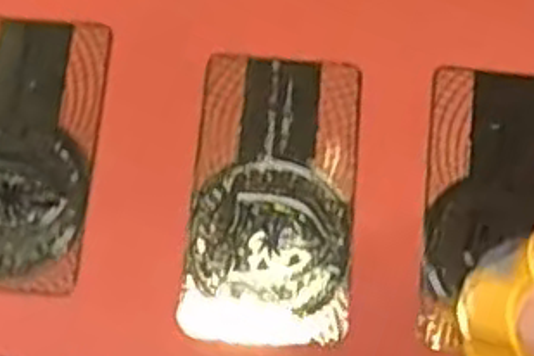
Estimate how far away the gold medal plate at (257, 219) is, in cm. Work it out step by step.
Endpoints: (281, 58), (259, 347)
Physical size ≈ 8.7 cm
Size in the image = √((281 - 259)² + (347 - 58)²) = 290 px
Focal length ≈ 990 px
Depth = focal length × physical size / size in the image = 990 × 8.7 / 290 = 29.7 cm
